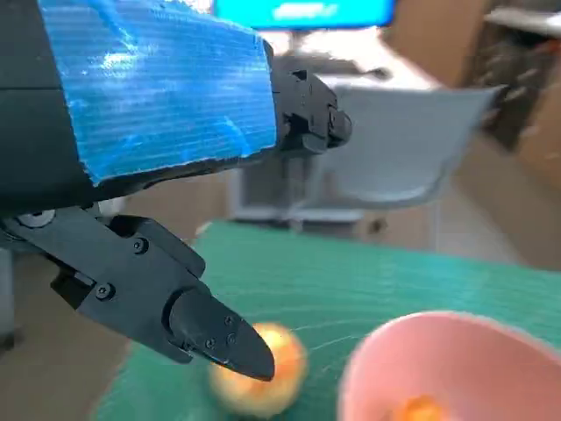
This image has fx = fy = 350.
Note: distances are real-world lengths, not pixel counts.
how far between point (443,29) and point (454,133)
About 180.8 centimetres, straight-line.
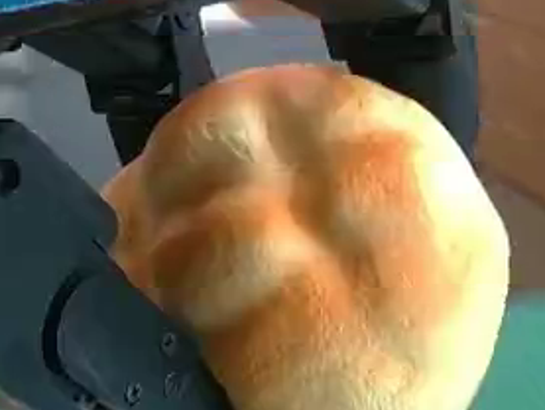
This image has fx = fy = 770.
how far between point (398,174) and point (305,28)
About 78.9 centimetres, straight-line.
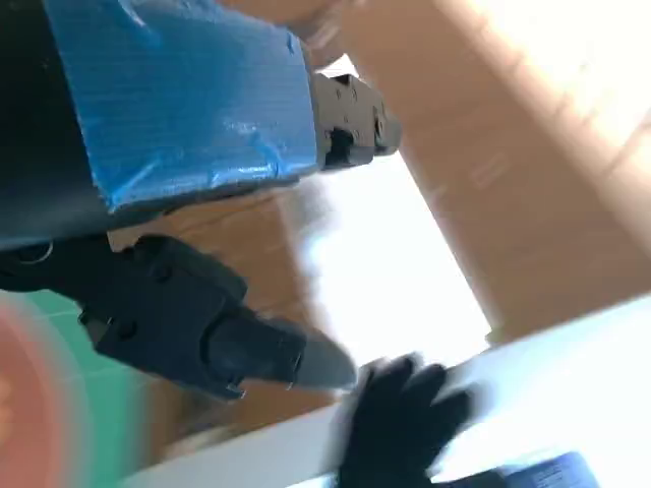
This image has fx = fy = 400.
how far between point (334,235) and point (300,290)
About 32.1 centimetres, straight-line.
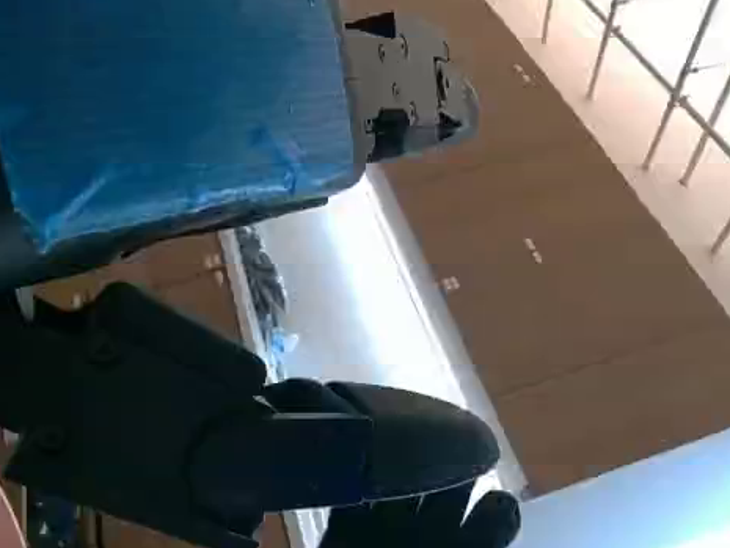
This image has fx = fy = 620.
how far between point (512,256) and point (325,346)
About 68.1 centimetres, straight-line.
